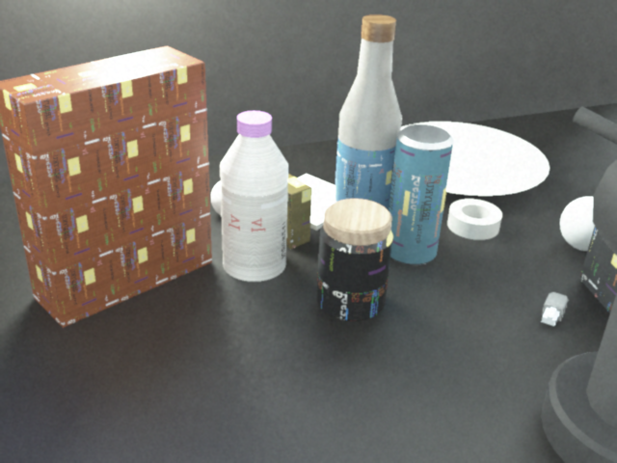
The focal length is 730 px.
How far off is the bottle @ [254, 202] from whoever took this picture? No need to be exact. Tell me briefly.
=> In this image, the depth of the bottle @ [254, 202] is roughly 0.65 m.
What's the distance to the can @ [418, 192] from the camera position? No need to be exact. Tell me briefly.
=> The can @ [418, 192] sits 0.68 m from the camera.
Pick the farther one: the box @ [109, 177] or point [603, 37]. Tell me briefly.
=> Of the box @ [109, 177] and point [603, 37], the more distant from the viewpoint is point [603, 37].
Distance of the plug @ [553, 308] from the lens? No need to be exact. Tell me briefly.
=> Relative to the camera, the plug @ [553, 308] sits at a depth of 0.66 m.
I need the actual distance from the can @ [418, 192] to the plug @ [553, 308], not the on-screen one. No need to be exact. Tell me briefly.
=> A string stretched from the can @ [418, 192] to the plug @ [553, 308] would measure 0.16 m.
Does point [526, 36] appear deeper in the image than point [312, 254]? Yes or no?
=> yes
